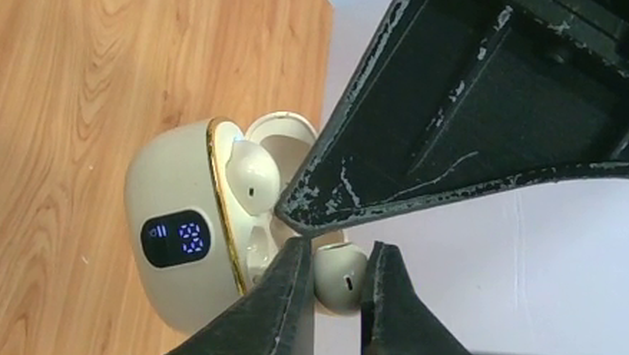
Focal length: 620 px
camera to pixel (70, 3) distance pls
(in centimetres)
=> 44.3
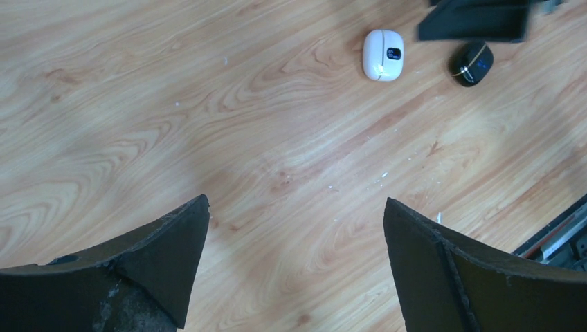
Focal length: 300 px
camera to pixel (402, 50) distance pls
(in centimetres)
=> 32.4
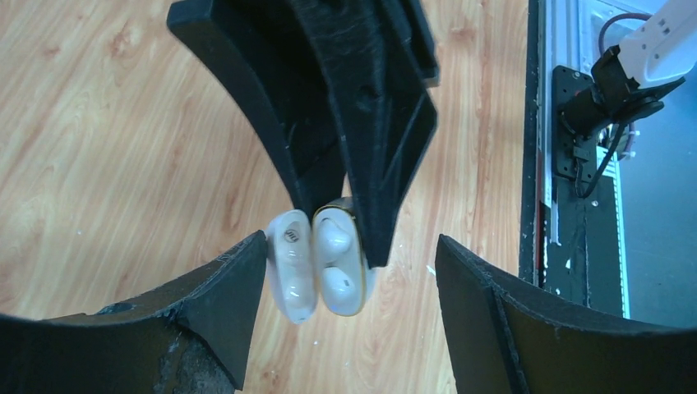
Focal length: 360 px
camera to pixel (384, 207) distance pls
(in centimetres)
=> 15.1
